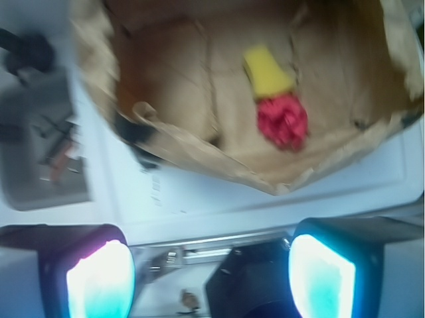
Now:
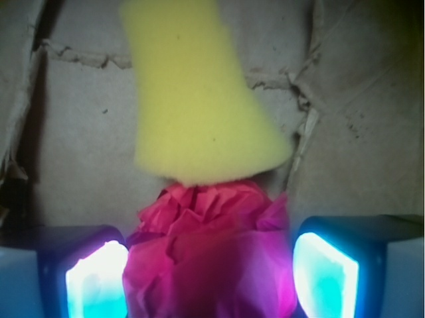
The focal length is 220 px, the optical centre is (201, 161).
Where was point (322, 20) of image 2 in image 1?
[298, 45]
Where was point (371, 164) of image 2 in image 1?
[326, 86]
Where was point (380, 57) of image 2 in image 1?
[320, 51]
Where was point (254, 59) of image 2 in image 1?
[278, 63]
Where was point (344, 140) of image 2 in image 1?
[314, 81]
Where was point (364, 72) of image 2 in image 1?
[316, 57]
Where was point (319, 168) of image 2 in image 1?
[307, 92]
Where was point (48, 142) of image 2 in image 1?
[219, 102]
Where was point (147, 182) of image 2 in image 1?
[252, 108]
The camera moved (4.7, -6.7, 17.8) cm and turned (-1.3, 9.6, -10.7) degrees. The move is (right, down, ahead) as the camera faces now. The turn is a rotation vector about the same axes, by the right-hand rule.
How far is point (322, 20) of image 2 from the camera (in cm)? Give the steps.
In image 1: (298, 45)
Lens distortion: too large to triangulate
Estimated depth ≈ 7.3 cm
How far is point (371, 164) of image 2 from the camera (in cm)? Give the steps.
In image 1: (326, 86)
Lens distortion: too large to triangulate
Estimated depth ≈ 8.0 cm
